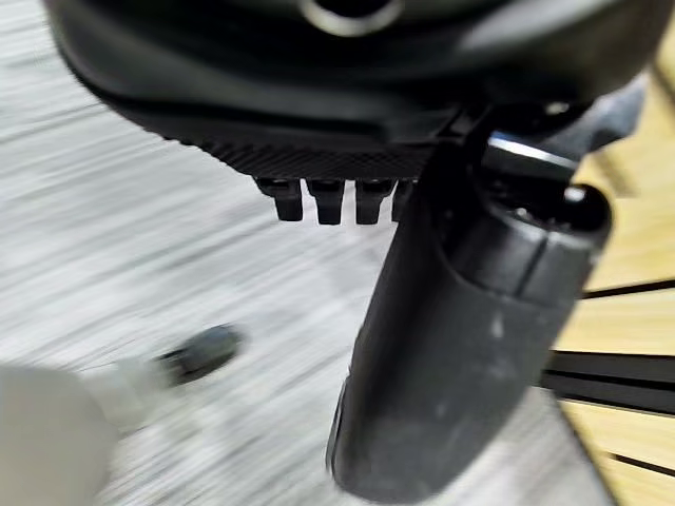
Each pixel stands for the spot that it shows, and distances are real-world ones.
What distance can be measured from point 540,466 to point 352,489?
2.731 ft

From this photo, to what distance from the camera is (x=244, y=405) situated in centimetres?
57.3

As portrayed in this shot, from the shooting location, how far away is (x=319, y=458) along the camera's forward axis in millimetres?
589

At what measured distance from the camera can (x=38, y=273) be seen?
53.1cm

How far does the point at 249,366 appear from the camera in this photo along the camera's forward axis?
0.588 metres

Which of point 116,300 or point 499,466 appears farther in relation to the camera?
point 499,466

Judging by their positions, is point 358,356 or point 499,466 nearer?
point 358,356

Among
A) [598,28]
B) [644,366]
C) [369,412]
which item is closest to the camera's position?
[598,28]

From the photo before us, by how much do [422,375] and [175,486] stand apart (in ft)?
2.111

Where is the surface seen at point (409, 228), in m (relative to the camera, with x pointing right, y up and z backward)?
(0.011, 0.007, -0.064)

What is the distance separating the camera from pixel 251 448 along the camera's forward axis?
0.561 meters

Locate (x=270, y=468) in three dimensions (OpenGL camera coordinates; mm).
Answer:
(-146, -360, -563)

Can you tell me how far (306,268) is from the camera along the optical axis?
0.656 metres

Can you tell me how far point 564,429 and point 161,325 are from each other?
2.919 ft

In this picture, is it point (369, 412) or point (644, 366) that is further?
point (644, 366)

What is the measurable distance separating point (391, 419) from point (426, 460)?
1.6 cm

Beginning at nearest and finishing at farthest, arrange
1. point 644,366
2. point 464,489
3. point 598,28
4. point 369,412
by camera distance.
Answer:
point 598,28 → point 369,412 → point 644,366 → point 464,489

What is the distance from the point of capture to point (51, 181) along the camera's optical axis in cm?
56.8

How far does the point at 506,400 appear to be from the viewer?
0.222 feet

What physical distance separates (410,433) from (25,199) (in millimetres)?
768

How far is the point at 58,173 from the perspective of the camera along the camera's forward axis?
1.886 ft

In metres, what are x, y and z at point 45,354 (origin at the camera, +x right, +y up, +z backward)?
(-0.491, -0.146, -0.507)

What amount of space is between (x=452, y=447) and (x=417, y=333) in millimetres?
33
